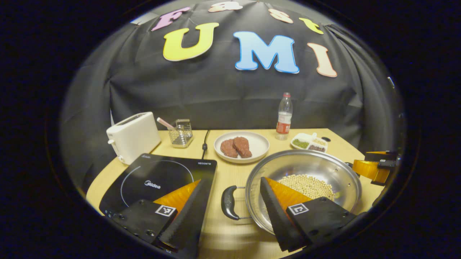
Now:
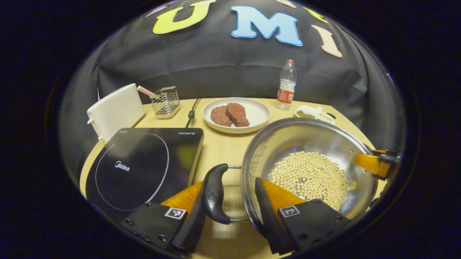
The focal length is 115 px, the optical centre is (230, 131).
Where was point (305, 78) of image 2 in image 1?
[301, 106]
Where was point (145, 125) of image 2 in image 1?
[163, 152]
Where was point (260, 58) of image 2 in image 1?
[261, 92]
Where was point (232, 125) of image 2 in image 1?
[238, 156]
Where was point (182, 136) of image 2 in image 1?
[201, 165]
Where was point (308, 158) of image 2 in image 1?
[298, 179]
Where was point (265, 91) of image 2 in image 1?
[266, 122]
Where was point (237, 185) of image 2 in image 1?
[242, 200]
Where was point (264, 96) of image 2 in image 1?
[265, 127]
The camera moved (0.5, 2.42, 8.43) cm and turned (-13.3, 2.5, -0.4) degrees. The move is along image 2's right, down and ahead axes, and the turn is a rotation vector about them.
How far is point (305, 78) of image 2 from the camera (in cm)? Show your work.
Same point in image 1: (301, 106)
Lens distortion: too large to triangulate
Estimated depth ≈ 41.6 cm
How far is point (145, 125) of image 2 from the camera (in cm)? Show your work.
Same point in image 1: (163, 152)
Lens distortion: too large to triangulate
Estimated depth ≈ 35.5 cm
